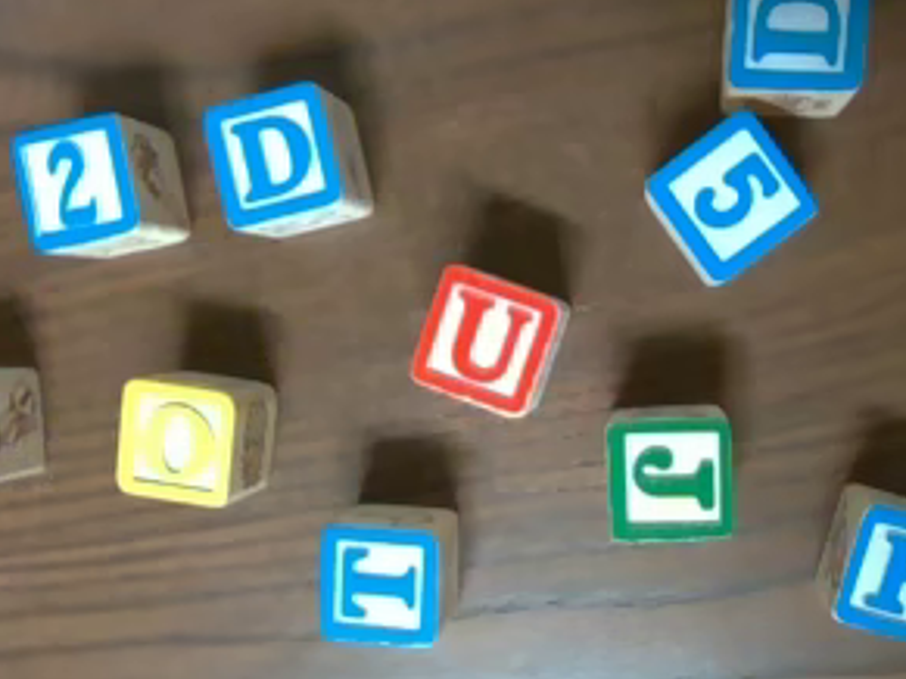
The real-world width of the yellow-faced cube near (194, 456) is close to 3.8 cm.
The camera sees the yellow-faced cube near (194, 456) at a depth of 25.8 cm.
